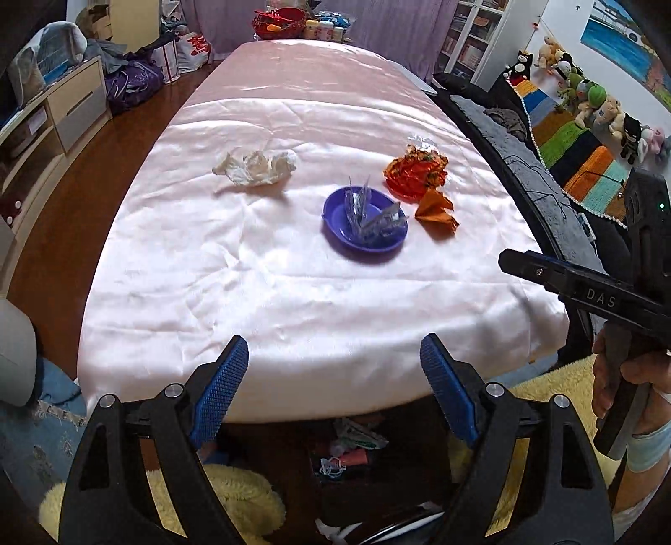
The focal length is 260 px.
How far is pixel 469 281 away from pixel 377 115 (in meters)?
0.307

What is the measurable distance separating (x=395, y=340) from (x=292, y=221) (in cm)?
13.2

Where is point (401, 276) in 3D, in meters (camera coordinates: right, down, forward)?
(0.055, 0.005, 0.216)

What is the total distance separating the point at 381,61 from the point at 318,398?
960mm

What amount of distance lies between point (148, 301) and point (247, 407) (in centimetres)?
10.8

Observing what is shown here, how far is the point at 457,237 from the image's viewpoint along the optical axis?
0.256 meters

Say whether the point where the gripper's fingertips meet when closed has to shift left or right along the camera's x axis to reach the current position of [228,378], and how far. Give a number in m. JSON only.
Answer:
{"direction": "left", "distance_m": 0.043}

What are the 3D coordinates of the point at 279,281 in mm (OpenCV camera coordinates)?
(-42, 9, 191)

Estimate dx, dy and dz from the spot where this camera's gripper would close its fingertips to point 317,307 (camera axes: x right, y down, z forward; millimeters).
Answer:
(-13, -8, 55)

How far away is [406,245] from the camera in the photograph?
234 mm

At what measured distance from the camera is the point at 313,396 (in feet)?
0.519

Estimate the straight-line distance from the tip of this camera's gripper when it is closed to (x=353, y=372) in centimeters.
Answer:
5.1

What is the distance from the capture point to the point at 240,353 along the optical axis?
106 millimetres

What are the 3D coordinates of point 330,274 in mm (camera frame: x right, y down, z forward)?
(-5, 3, 203)

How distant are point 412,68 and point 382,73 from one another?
188.4 cm

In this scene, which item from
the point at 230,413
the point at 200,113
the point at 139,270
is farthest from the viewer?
the point at 200,113

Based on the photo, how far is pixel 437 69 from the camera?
169.3 cm

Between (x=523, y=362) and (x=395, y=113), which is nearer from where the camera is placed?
(x=523, y=362)

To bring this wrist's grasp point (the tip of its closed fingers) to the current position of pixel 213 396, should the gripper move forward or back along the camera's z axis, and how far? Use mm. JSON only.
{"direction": "back", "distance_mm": 56}

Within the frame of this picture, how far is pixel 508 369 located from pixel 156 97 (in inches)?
79.52

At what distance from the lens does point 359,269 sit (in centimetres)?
21.0

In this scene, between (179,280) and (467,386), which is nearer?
(467,386)

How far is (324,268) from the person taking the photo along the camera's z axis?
205 millimetres

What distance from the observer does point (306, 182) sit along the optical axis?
0.251 meters

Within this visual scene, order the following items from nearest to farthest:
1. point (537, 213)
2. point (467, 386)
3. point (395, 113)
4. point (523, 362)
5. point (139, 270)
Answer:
1. point (467, 386)
2. point (139, 270)
3. point (523, 362)
4. point (395, 113)
5. point (537, 213)

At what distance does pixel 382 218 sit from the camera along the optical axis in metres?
0.203
